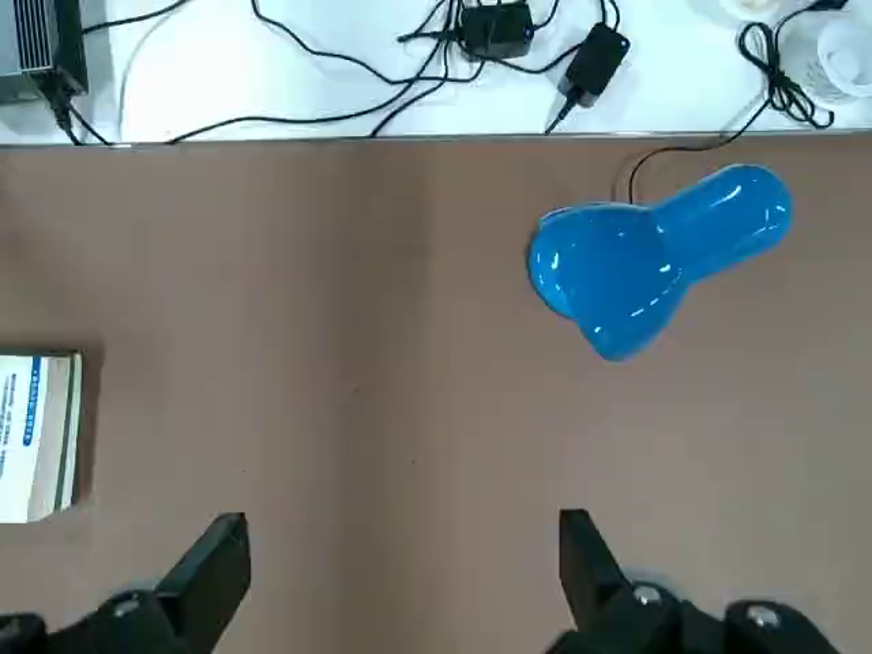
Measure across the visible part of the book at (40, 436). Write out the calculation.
Real span ≈ 17.1 cm
Edges: (40, 354), (40, 519)
Span in the image = 519 − 354 = 165 px
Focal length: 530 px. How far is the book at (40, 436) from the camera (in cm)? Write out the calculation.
Distance = focal length × real span ÷ span in the image = 530 × 17.1 ÷ 165 = 54.9 cm
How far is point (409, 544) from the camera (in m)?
0.586
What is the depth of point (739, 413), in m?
0.612
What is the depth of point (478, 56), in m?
0.637
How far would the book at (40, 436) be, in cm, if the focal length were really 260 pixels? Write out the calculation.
Distance = focal length × real span ÷ span in the image = 260 × 17.1 ÷ 165 = 26.9 cm
